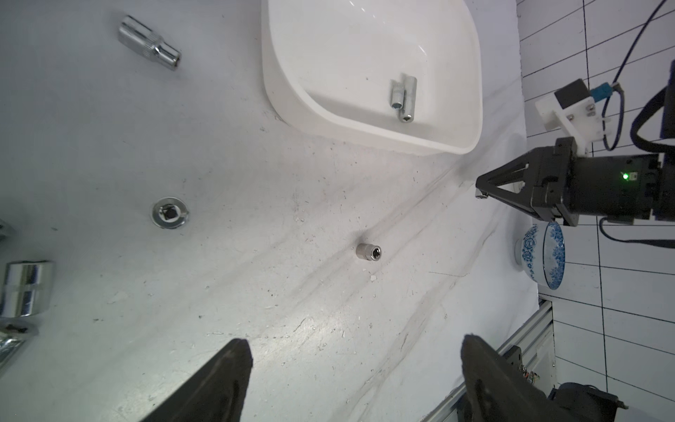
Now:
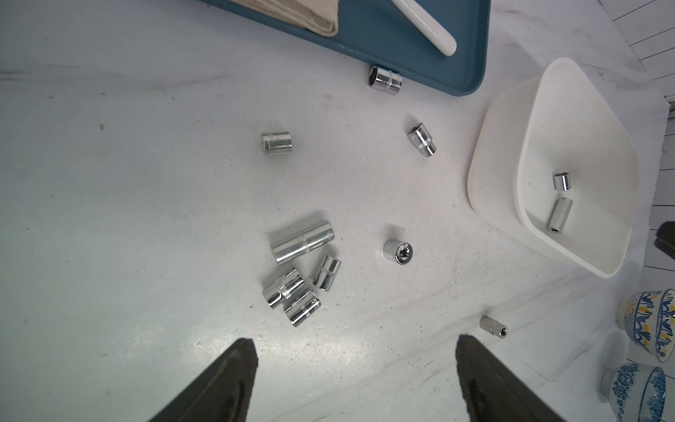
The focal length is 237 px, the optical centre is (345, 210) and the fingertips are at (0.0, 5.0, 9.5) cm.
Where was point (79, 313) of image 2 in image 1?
out of view
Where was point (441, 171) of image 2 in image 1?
[220, 88]
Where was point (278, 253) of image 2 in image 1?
out of view
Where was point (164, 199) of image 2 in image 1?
out of view
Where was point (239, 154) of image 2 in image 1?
out of view
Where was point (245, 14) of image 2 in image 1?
out of view
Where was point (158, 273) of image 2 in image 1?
out of view
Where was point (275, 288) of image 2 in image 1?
out of view
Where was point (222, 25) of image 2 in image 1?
out of view
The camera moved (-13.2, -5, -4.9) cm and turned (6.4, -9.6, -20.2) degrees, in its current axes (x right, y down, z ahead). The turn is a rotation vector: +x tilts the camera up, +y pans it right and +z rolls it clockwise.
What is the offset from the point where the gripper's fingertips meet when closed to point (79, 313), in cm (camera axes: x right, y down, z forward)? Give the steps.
Same point in image 1: out of view, so can't triangulate
Depth by eye ≈ 13.8 cm
Right of the camera ≈ -15.5 cm
Down from the camera ≈ 5.6 cm
Offset = (right, down, depth) − fingertips = (-15.5, 5.6, 13.8) − (0.0, 5.0, 9.5) = (-15.5, 0.6, 4.3) cm
If I closed now, would that point be between the fingertips? no
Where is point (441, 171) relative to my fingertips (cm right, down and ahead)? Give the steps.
Same point in image 1: (220, 88)
Lens distortion: small
Without the rotation = (220, 88) rotated by (-6.4, 9.6, 20.2) degrees = (310, 100)
Shift in x = 310 − 441 = -131 px
Pixels from centre = 310 − 345 = -35 px
Depth = (focal length × move right − pixels from centre × move ahead) / shift = (237 × (-13.2) − (-35) × (-4.9)) / (-131) = (-3128.4 − 171.5) / (-131) = -3299.9 / (-131) = 25.2 cm
Right of the camera ≈ 10.2 cm
Down from the camera ≈ -3.9 cm
Offset = (right, down, depth) − fingertips = (10.2, -3.9, 25.2) − (0.0, 5.0, 9.5) = (10.2, -8.9, 15.7) cm
If I closed now, would that point be between the fingertips? no
